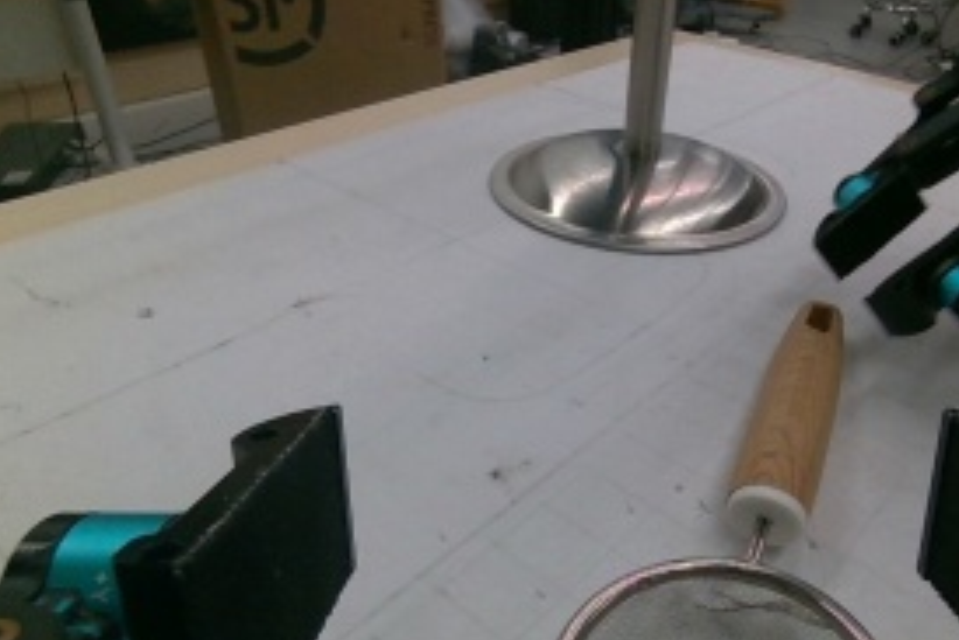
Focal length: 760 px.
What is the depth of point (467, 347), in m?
0.27
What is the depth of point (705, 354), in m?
0.27
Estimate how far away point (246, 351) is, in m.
0.26
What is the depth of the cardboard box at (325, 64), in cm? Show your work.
True size ≈ 54.1 cm
Opposite edges: (208, 64), (446, 64)
Apparent size = 446 − 208 = 238 px
Distance from the camera = focal length × true size ÷ apparent size = 760 × 54.1 ÷ 238 = 172.8 cm
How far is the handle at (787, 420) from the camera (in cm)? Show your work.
True size ≈ 2.2 cm
Opposite edges: (752, 410), (826, 432)
Apparent size = √((826 − 752)² + (432 − 410)²) = 77 px
Distance from the camera = focal length × true size ÷ apparent size = 760 × 2.2 ÷ 77 = 21.7 cm
